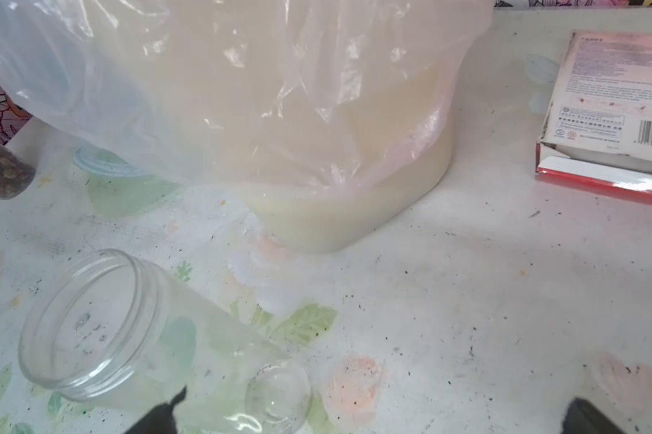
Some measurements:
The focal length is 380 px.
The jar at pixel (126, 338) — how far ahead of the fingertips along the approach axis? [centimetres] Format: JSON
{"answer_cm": 4.2}
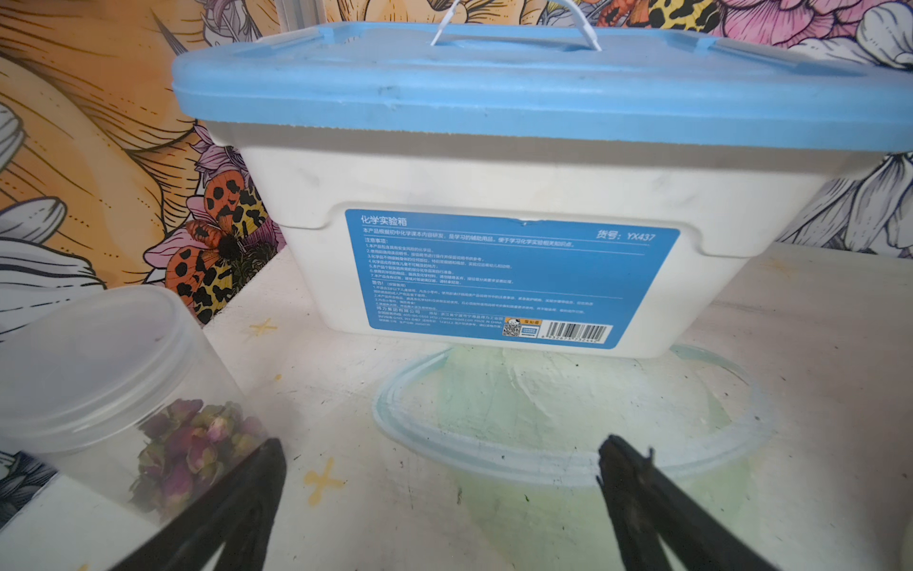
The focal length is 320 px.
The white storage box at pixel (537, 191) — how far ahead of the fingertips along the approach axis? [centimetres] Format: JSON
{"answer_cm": 8.9}
